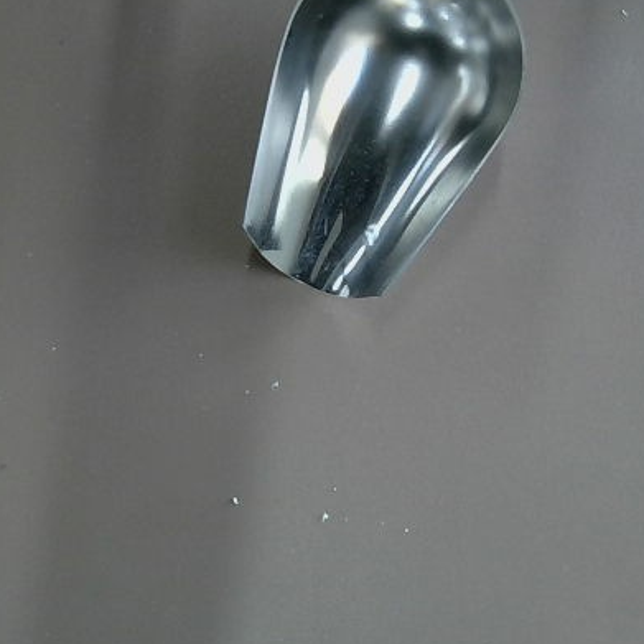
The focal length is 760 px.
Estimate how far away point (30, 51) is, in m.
0.343
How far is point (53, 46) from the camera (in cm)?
34.3
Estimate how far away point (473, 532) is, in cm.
33.7
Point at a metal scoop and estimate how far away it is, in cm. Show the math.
Pixel: (399, 66)
Opposite edges: (282, 50), (512, 108)
Size in pixels = √((512 - 282)² + (108 - 50)²) = 237 px
Actual size ≈ 9.6 cm
Depth = focal length × actual size / size in pixels = 760 × 9.6 / 237 = 30.8 cm
